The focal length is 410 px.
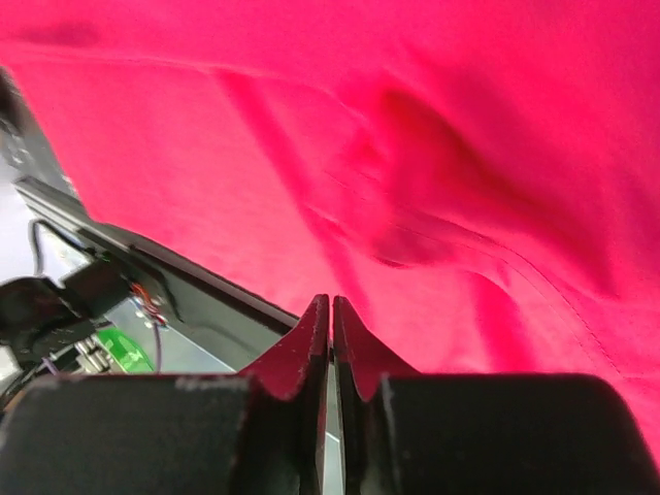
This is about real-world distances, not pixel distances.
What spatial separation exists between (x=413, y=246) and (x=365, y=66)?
77 millimetres

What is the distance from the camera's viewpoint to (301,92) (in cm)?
17.8

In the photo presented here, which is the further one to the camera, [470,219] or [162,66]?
[162,66]

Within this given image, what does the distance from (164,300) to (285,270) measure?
0.255 metres

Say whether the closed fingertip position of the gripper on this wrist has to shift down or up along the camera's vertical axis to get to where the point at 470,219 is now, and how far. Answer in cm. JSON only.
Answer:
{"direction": "up", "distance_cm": 3.2}

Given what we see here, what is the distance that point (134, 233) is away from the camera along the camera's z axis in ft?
1.417

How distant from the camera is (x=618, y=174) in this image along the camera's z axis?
11.8 cm

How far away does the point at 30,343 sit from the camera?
0.405m

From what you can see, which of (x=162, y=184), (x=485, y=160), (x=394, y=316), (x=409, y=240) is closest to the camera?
(x=485, y=160)

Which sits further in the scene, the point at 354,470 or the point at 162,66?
the point at 162,66

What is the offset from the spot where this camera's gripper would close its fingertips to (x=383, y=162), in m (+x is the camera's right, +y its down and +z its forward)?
(0.022, -0.057, 0.019)

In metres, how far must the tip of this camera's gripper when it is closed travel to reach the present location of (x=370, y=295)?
0.086

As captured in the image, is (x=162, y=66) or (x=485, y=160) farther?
(x=162, y=66)

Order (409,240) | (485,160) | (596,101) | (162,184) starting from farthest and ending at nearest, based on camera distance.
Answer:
(162,184)
(409,240)
(485,160)
(596,101)

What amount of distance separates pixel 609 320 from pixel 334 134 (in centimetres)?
13.2

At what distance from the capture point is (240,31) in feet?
0.584

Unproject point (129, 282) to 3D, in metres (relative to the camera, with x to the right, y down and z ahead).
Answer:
(-0.249, 0.037, 0.488)

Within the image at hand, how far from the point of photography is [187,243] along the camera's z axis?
35.6 cm

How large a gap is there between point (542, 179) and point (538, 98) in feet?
0.087

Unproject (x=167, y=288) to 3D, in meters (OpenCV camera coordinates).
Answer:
(-0.186, 0.041, 0.450)

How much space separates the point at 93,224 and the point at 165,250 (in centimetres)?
17.1

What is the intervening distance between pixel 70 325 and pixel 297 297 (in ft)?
0.971

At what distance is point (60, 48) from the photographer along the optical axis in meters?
0.291

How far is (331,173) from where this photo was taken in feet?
0.645

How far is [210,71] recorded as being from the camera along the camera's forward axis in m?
0.206

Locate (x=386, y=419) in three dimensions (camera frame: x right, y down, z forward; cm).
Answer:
(0.4, 1.3, 3.2)

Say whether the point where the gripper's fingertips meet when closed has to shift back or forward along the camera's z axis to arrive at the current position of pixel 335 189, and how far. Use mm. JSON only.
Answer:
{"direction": "forward", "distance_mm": 51}
